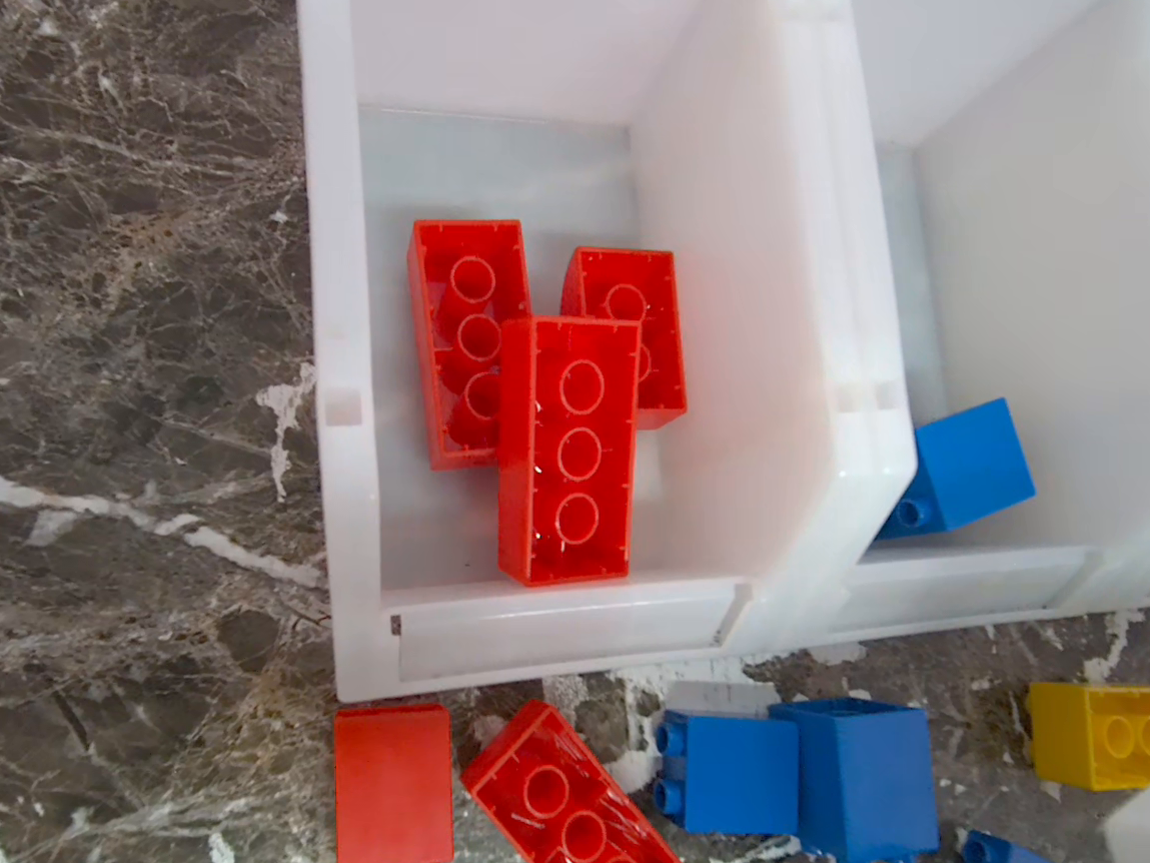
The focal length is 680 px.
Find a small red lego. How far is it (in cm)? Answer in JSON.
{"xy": [566, 454], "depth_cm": 18.3}
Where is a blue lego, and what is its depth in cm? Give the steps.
Location: (974, 475)
Endpoints: (926, 424), (961, 526)
Apparent size = √((961 - 926)² + (526 - 424)²) = 108 px
Physical size ≈ 3.2 cm
Distance from the camera = focal length · physical size / apparent size = 680 · 3.2 / 108 = 20.1 cm
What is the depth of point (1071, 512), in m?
0.215
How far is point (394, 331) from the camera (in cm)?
21.0
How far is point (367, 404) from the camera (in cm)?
12.8
